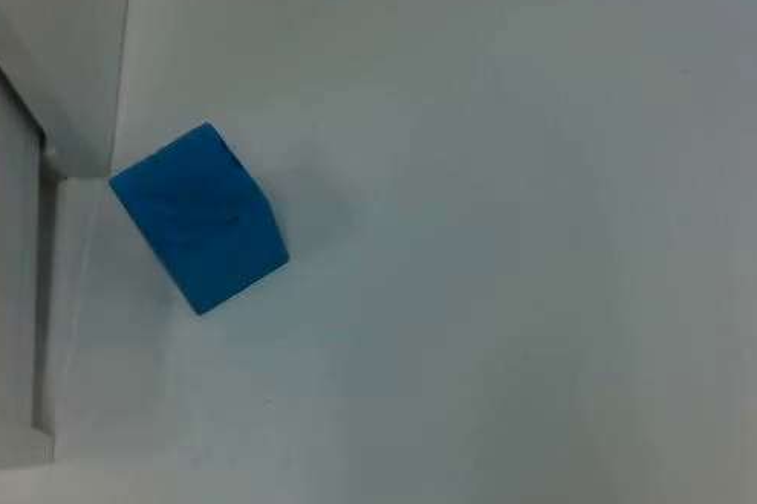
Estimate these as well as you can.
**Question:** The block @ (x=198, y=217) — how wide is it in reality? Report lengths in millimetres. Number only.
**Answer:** 50

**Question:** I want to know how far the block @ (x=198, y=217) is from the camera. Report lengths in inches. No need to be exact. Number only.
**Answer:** 15

